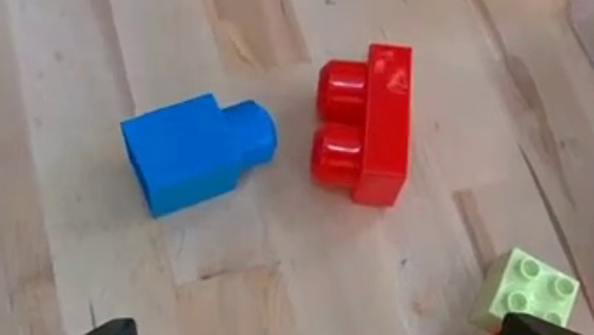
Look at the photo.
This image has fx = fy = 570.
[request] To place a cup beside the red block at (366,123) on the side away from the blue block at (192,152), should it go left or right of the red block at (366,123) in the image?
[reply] Right
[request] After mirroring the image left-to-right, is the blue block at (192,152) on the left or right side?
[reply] Right
